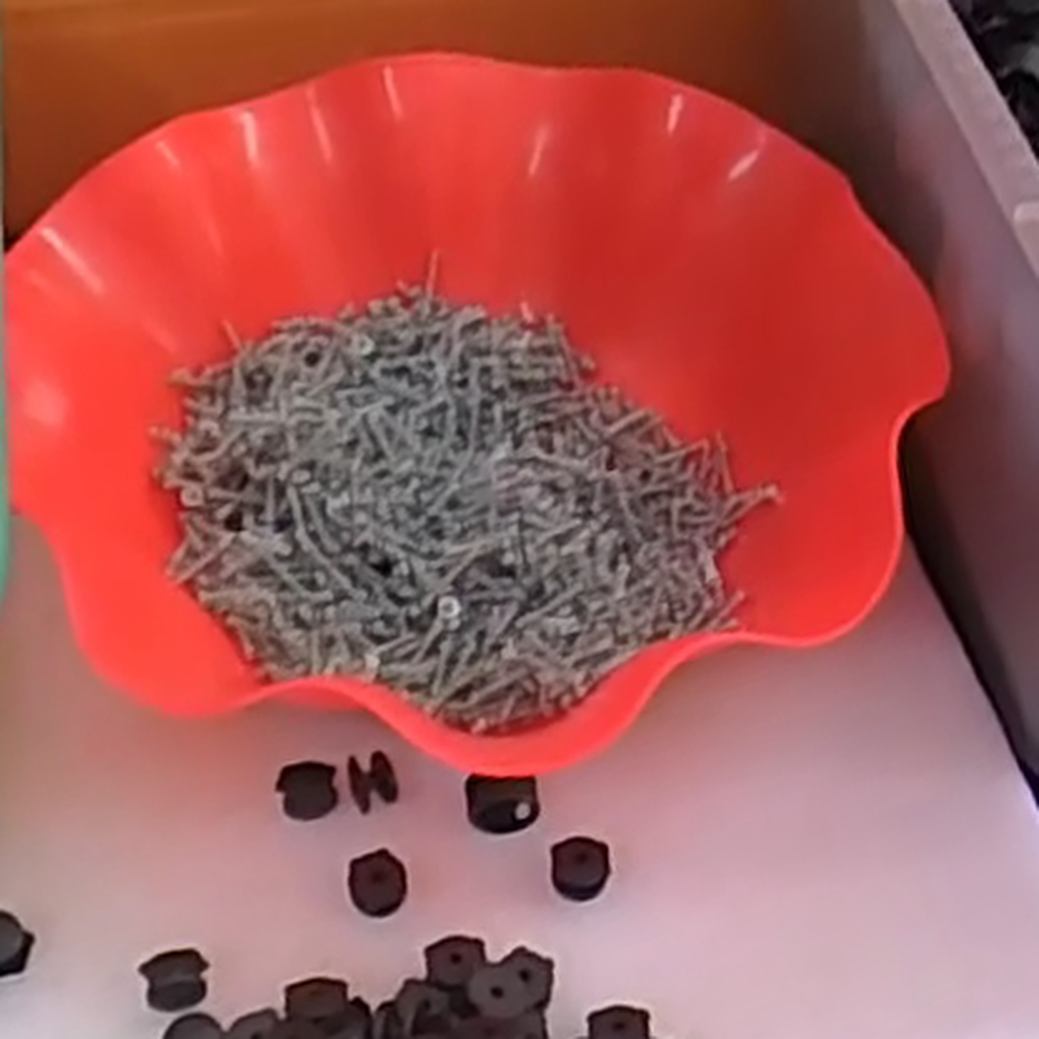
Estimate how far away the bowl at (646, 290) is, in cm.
39.0
